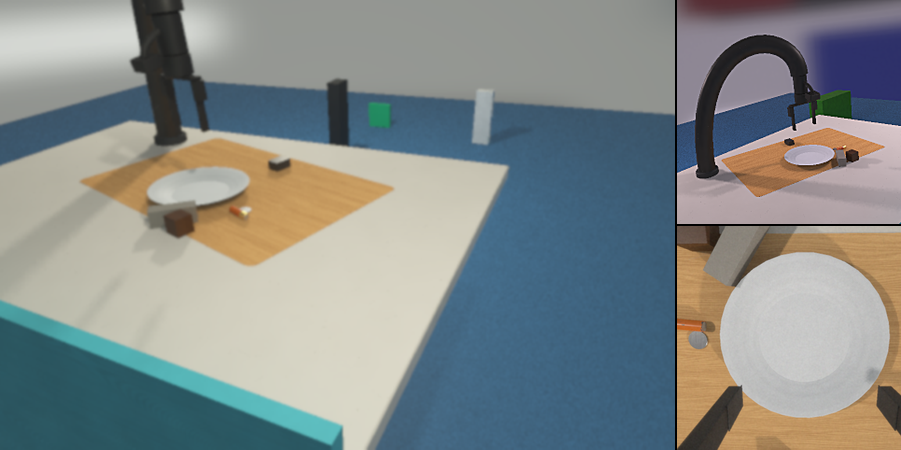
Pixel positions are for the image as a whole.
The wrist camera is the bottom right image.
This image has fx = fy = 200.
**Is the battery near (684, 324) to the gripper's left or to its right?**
Easy: left.

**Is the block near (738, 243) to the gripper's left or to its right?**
Easy: left.

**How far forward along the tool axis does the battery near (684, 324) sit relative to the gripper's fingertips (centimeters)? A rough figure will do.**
The battery near (684, 324) is 13 centimeters ahead.

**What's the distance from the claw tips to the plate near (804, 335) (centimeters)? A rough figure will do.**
Close to 14 centimeters.

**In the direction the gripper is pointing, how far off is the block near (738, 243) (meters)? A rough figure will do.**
About 0.11 meters.

